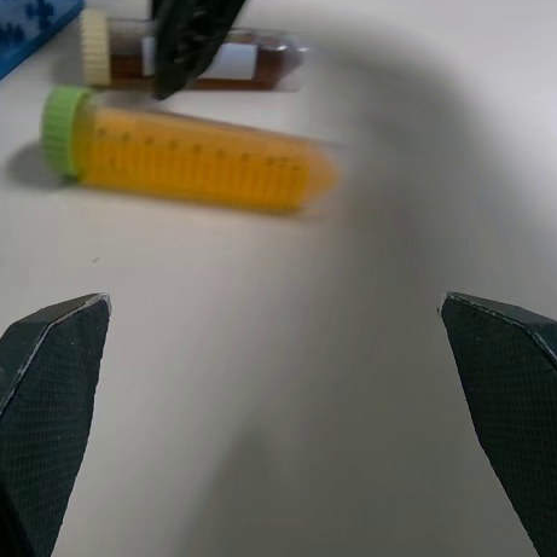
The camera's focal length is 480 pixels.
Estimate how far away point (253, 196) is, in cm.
18.9
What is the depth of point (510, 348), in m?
0.08
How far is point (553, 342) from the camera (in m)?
0.07
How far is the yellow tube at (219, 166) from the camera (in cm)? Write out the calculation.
Physical size ≈ 11.0 cm
Opposite edges: (43, 128), (324, 190)
Apparent size = √((324 - 43)² + (190 - 128)²) = 288 px
Depth = focal length × physical size / apparent size = 480 × 11.0 / 288 = 18.3 cm
